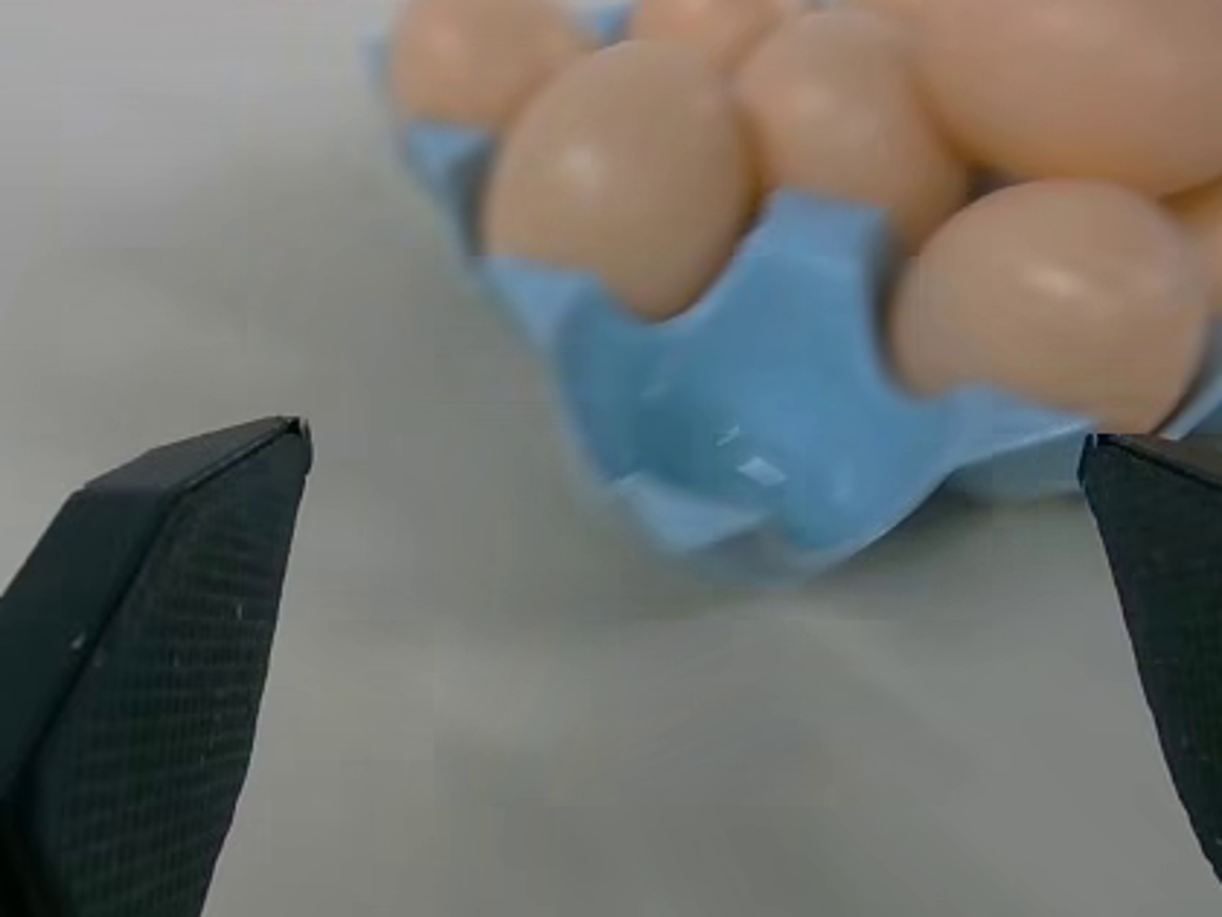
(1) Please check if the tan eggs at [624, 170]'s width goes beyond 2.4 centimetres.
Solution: yep
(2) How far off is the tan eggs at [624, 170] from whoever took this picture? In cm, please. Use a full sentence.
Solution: The distance between the lens and the tan eggs at [624, 170] is 17.0 centimetres.
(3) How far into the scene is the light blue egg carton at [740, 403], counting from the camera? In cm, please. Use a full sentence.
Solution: The light blue egg carton at [740, 403] is at a depth of 16.3 centimetres.
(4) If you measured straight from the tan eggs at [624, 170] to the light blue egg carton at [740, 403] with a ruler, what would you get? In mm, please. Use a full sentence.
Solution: Measured point to point, the tan eggs at [624, 170] and the light blue egg carton at [740, 403] are 39 millimetres apart.
